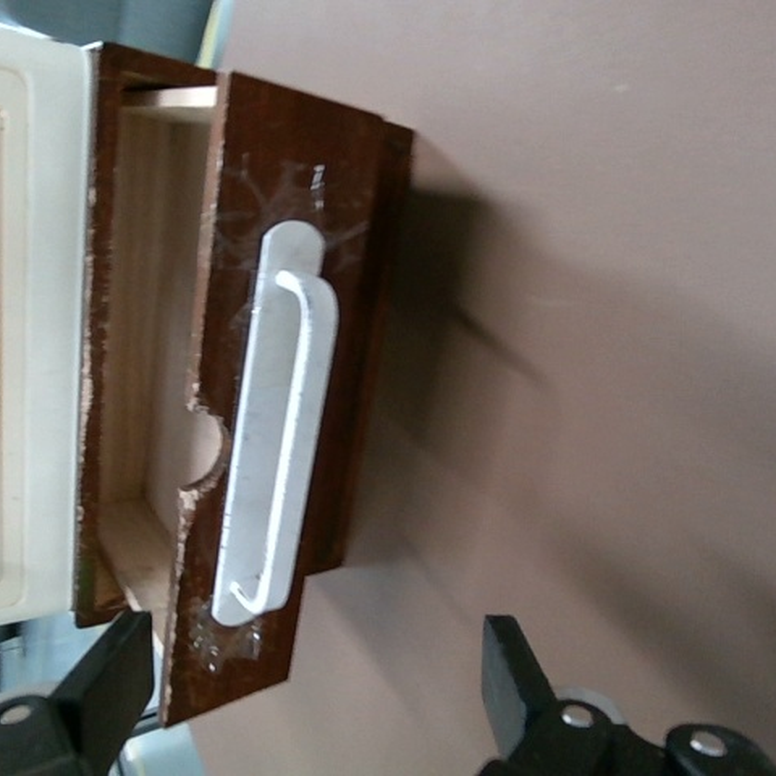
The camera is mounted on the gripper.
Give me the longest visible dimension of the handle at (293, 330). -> Roughly 19.3 cm.
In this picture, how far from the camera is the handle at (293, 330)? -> Roughly 29.0 cm.
